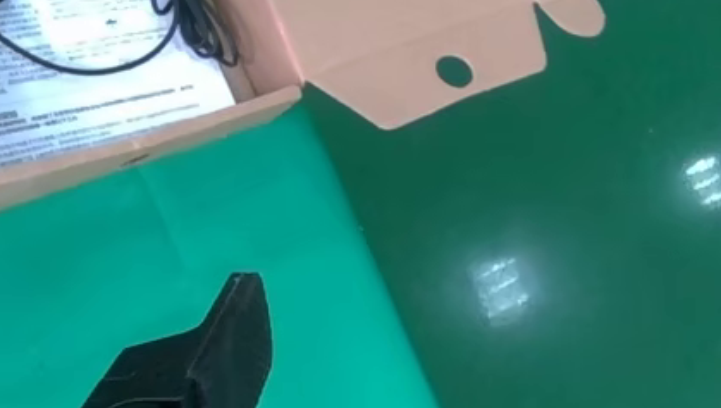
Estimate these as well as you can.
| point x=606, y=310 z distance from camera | 0.54 metres |
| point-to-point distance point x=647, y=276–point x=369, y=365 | 0.26 metres |
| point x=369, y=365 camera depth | 0.45 metres |
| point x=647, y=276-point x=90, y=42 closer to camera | Point x=90, y=42 |
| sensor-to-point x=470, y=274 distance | 0.50 metres |
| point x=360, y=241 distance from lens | 0.47 metres |
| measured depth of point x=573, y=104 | 0.58 metres |
